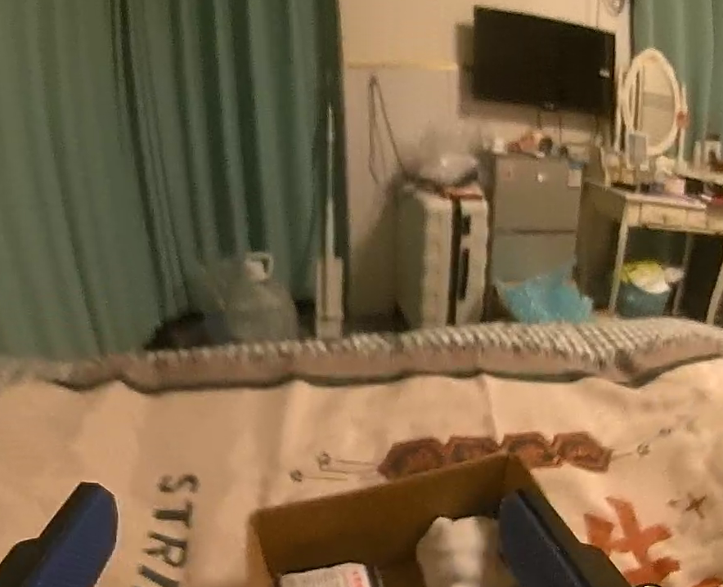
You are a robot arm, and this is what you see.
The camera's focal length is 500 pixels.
**camera to the surface at (263,438) longer than camera to the surface at (481,269)?**
no

**How far off is the surface at (693,105) from whoever took this picture? Round it.**
2.0 meters

**Tell me the distance from the viewpoint to the surface at (467,203). Round it.**
1.8 meters

**Checking: how far is the surface at (121,271) from my camera right now? Round it.**
1.8 meters

**Please tell me the depth of the surface at (328,279) as seen from the camera. Round it.**
2.2 meters

